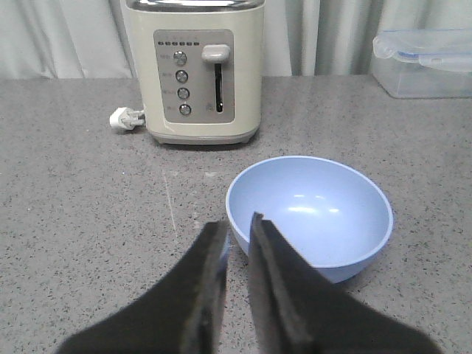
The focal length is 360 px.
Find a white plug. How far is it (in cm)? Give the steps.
Position in the image: (125, 118)
Edge pixels: (126, 107), (126, 129)
Span in pixels = 129 - 107 = 22 px
Actual span ≈ 3.1 cm
Depth = focal length · actual span / span in pixels = 360 · 3.1 / 22 = 50.7 cm
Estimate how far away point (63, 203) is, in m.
0.387
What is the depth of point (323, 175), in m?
0.357
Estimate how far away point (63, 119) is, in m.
0.542
